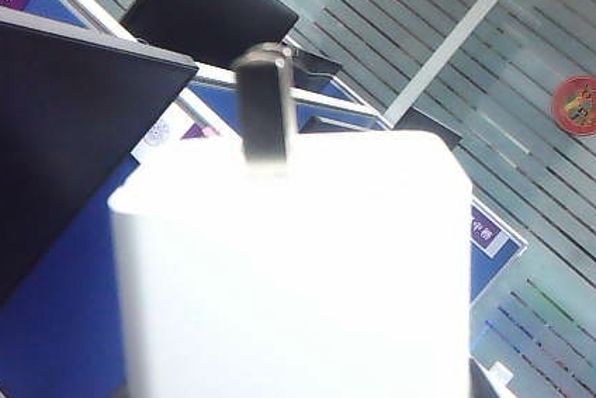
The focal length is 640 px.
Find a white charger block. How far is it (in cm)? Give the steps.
Location: (297, 300)
Edge pixels: (120, 288), (467, 288)
Apparent span = 467 - 120 = 347 px
Real span: about 4.8 cm
Distance = focal length * real span / apparent span = 640 * 4.8 / 347 = 8.9 cm
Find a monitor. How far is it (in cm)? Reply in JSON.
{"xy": [31, 106], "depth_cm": 42.0}
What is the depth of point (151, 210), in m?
0.085
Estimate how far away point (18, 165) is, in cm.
45.9
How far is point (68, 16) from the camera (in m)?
0.782
